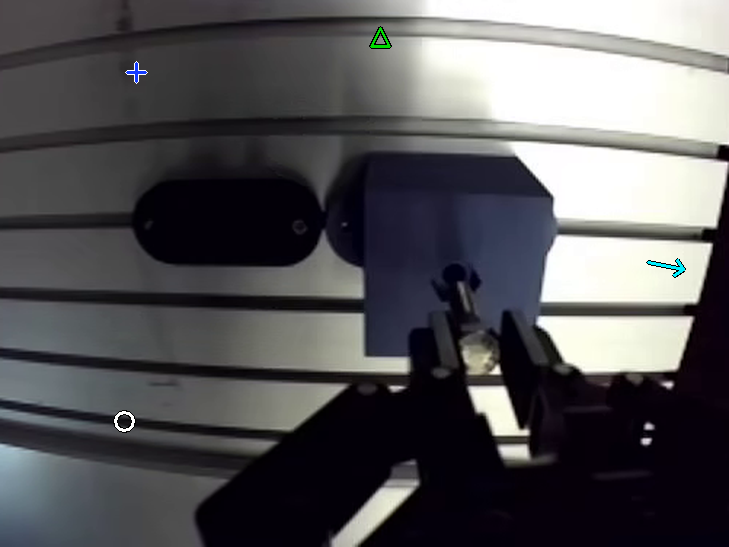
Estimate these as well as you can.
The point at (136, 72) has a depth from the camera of 259mm.
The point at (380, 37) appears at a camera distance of 249mm.
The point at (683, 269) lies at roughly 292mm from the camera.
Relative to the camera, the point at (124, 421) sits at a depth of 367mm.
